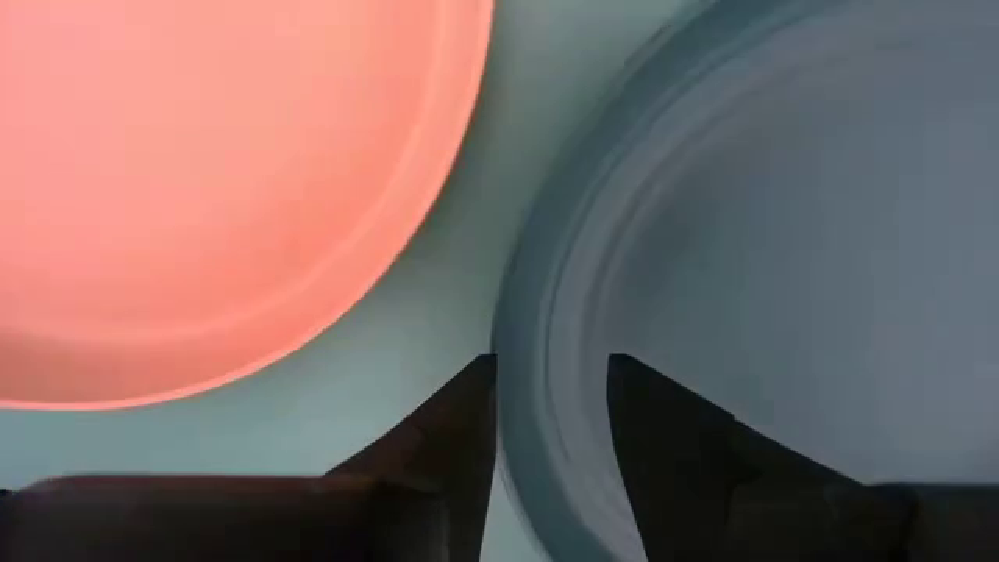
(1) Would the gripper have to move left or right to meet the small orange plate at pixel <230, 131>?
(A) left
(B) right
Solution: (A) left
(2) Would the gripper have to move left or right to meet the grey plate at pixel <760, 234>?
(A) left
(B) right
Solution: (B) right
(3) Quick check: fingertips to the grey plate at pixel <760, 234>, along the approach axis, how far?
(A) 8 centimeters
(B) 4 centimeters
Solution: (B) 4 centimeters
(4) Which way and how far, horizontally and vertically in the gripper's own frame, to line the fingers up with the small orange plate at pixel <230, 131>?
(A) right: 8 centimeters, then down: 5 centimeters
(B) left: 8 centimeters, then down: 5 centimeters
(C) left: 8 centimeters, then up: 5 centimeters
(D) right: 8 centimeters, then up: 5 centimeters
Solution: (C) left: 8 centimeters, then up: 5 centimeters
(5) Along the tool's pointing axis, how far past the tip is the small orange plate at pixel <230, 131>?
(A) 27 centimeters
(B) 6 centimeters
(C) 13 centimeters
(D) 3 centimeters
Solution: (D) 3 centimeters
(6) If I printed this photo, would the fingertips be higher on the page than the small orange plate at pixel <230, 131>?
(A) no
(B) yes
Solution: (A) no
